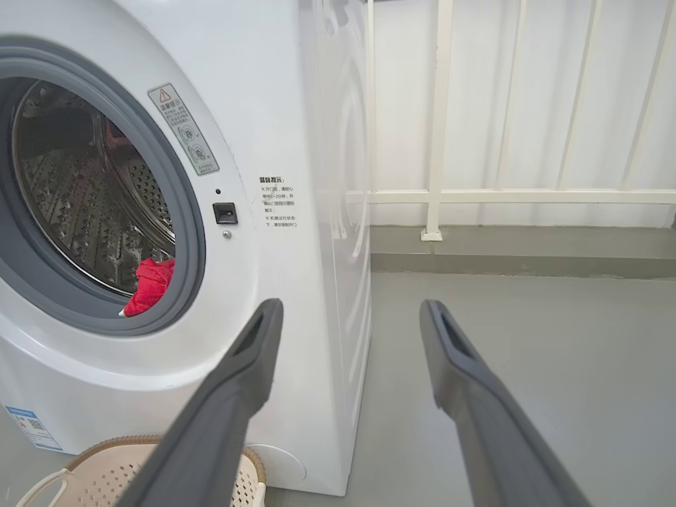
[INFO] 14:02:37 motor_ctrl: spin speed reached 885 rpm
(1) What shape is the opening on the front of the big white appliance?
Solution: Round
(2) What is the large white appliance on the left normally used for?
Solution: Washing clothes
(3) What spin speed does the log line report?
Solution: 885 rpm
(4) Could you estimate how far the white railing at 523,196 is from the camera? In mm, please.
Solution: The camera is 1188 millimetres from the white railing at 523,196.
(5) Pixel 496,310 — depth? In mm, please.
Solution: The depth is 976 millimetres.
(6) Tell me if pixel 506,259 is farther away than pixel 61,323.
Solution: Yes.
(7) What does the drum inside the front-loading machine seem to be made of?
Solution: The drum seems to be made of shiny perforated metal.
